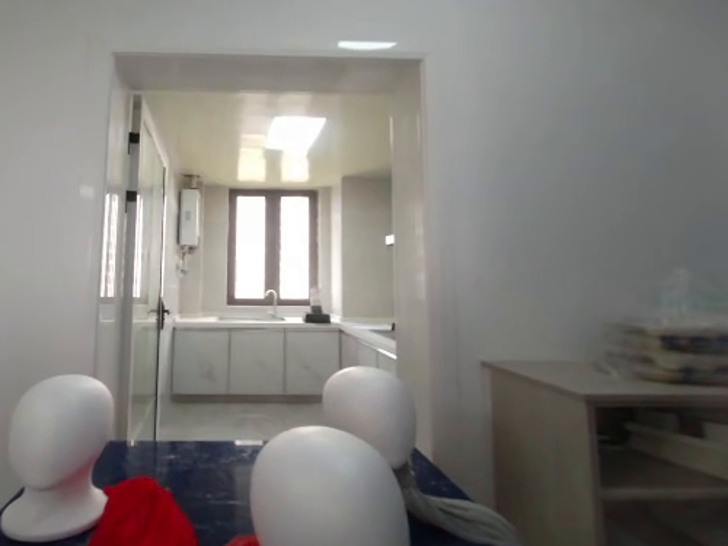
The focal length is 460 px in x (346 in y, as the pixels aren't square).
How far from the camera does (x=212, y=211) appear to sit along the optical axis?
4297 mm

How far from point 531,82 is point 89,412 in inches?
71.01

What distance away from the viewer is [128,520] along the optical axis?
674 mm

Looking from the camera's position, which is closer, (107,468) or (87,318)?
(107,468)

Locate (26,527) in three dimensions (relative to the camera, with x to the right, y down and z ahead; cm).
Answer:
(-49.8, 50.9, 61.7)

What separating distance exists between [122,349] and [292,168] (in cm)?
336.7

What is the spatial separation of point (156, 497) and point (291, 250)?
418.9 centimetres

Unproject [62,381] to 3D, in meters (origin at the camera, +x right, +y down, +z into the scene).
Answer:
(-0.513, 0.253, 0.707)

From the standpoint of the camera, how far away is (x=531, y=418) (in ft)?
4.014

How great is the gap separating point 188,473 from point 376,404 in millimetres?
436

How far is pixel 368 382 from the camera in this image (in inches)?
36.99

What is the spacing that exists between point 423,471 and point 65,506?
2.383ft

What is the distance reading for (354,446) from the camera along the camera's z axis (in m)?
0.552

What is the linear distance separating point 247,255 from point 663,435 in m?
3.906

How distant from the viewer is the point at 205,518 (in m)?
0.768

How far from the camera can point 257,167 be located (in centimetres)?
401.3

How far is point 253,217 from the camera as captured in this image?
471.2 centimetres

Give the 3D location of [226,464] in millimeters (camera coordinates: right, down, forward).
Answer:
(-301, 549, 997)

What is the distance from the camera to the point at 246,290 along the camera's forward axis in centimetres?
488.1
